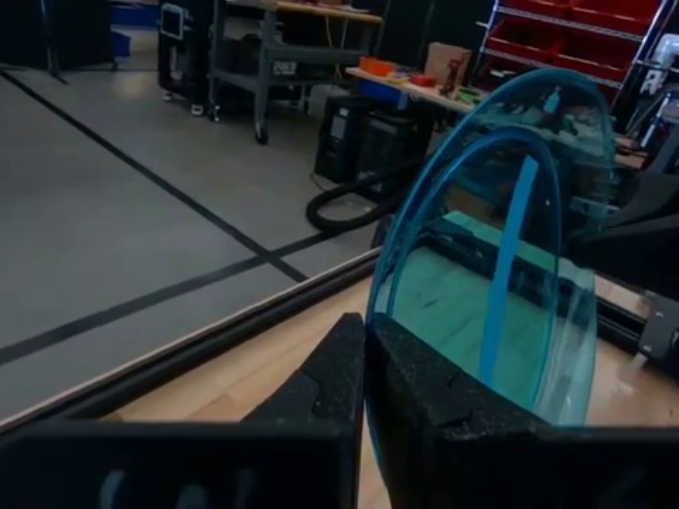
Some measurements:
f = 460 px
which is deeper point 279,235 or point 559,341
=> point 279,235
I'm wondering how far point 279,235 is from point 434,24. [m] Just the number.
=> 2.33
Camera distance of point 434,24 (m)? Just the number.
=> 3.64
